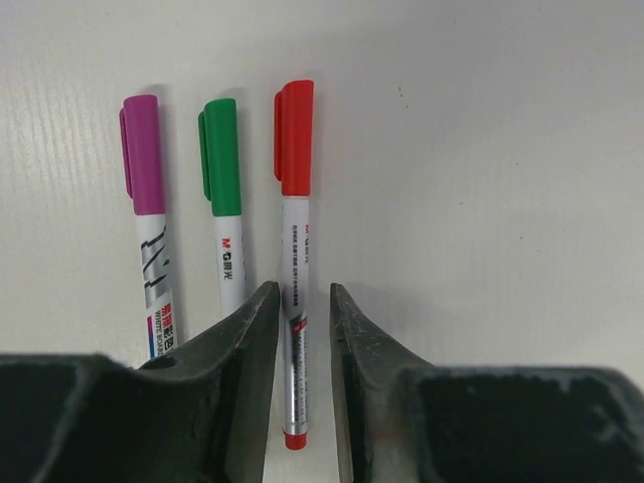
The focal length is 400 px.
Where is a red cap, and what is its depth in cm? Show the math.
Position in the image: (294, 101)
Endpoints: (290, 195), (294, 81)
Span in the image = sqrt((294 - 290)^2 + (195 - 81)^2) = 114 px
Actual span: about 4.1 cm
Distance = focal length * actual span / span in the image = 400 * 4.1 / 114 = 14.4 cm
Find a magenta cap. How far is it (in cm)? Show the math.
Position in the image: (139, 113)
Endpoints: (137, 96), (146, 213)
Span in the image = sqrt((146 - 137)^2 + (213 - 96)^2) = 117 px
Actual span: about 4.1 cm
Distance = focal length * actual span / span in the image = 400 * 4.1 / 117 = 14.0 cm
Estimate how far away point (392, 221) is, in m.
0.158
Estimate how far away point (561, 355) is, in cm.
17.2
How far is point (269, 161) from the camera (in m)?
0.151
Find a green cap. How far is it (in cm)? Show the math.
Position in the image: (217, 120)
Endpoints: (216, 100), (222, 215)
Span in the image = sqrt((222 - 216)^2 + (215 - 100)^2) = 115 px
Actual span: about 4.1 cm
Distance = focal length * actual span / span in the image = 400 * 4.1 / 115 = 14.3 cm
